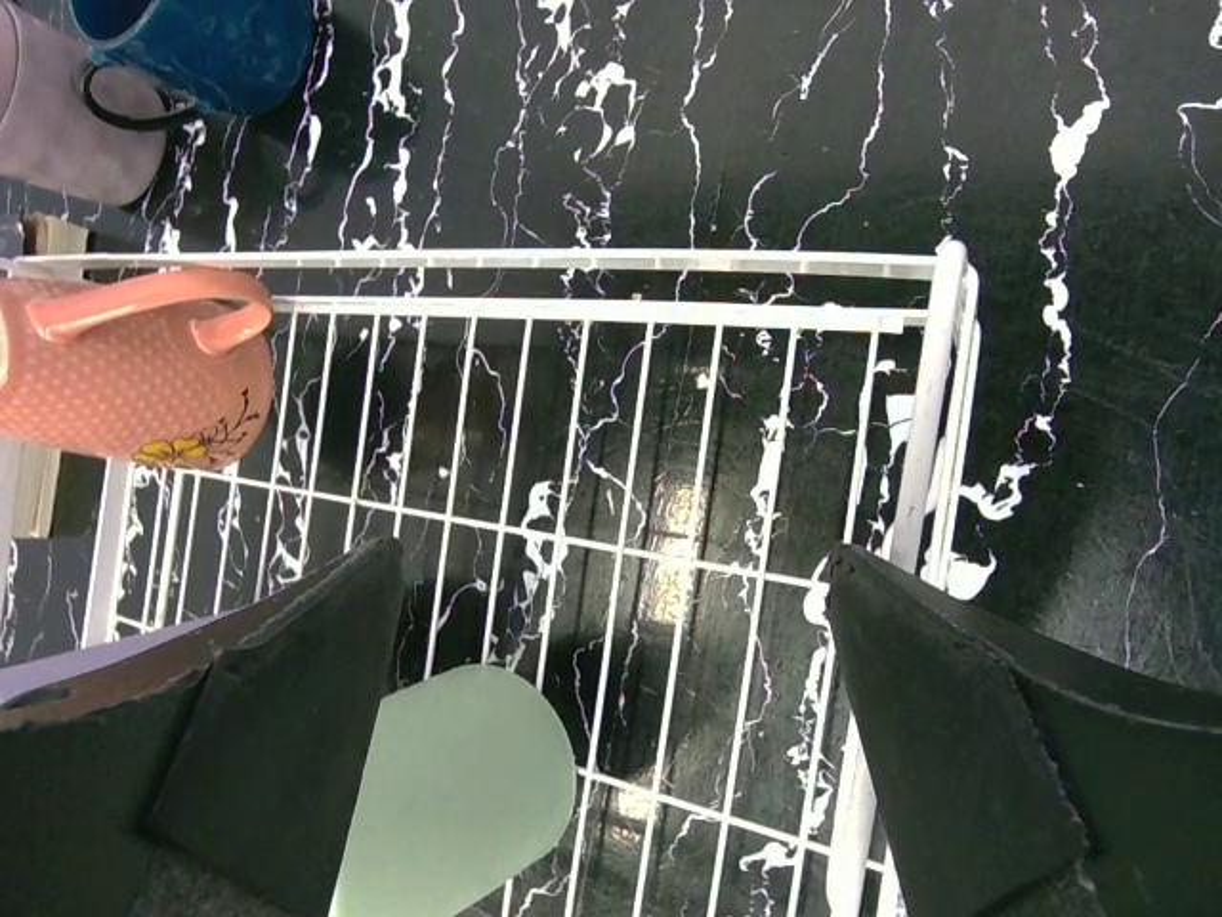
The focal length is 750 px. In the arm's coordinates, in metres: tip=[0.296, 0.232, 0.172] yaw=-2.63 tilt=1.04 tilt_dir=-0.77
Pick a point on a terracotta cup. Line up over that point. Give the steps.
Terracotta cup: at (142, 371)
Where the gripper would land: (792, 554)
Offset right in the image ≈ -0.233 m
Offset up in the image ≈ 0.073 m
Image right, in the arm's axes = (cos(yaw), sin(yaw)) = (cos(-2.63), sin(-2.63)) = (-0.872, -0.490)
Image up, in the arm's axes = (-sin(yaw), cos(yaw)) = (0.490, -0.872)
Move = offset right · image right + offset up · image up = -0.233 · (-0.872, -0.490) + 0.073 · (0.490, -0.872) = (0.239, 0.051) m
New position = tip + move = (0.296, 0.232) + (0.239, 0.051) = (0.535, 0.283) m
Length of the move = √(0.239² + 0.051²) = 0.244 m
Already lined up (within 0.02 m)? 0.244 ≥ 0.02, so no
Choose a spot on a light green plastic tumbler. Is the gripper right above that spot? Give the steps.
Light green plastic tumbler: at (468, 784)
Where the gripper would land: (792, 554)
Offset right in the image ≈ -0.080 m
Offset up in the image ≈ -0.071 m
Image right, in the arm's axes = (cos(yaw), sin(yaw)) = (cos(-2.63), sin(-2.63)) = (-0.872, -0.490)
Image up, in the arm's axes = (-sin(yaw), cos(yaw)) = (0.490, -0.872)
Move = offset right · image right + offset up · image up = -0.080 · (-0.872, -0.490) + (-0.071) · (0.490, -0.872) = (0.035, 0.101) m
New position = tip + move = (0.296, 0.232) + (0.035, 0.101) = (0.331, 0.333) m
Length of the move = √(0.035² + 0.101²) = 0.107 m
Lined up (within 0.02 m)? 0.107 ≥ 0.02, so no
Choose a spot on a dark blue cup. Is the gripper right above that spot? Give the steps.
Dark blue cup: at (226, 56)
Where the gripper would land: (792, 554)
Offset right in the image ≈ -0.268 m
Offset up in the image ≈ 0.254 m
Image right, in the arm's axes = (cos(yaw), sin(yaw)) = (cos(-2.63), sin(-2.63)) = (-0.872, -0.490)
Image up, in the arm's axes = (-sin(yaw), cos(yaw)) = (0.490, -0.872)
Move = offset right · image right + offset up · image up = -0.268 · (-0.872, -0.490) + 0.254 · (0.490, -0.872) = (0.358, -0.090) m
New position = tip + move = (0.296, 0.232) + (0.358, -0.090) = (0.654, 0.142) m
Length of the move = √(0.358² + (-0.090)²) = 0.369 m
Lined up (within 0.02 m)? 0.369 ≥ 0.02, so no
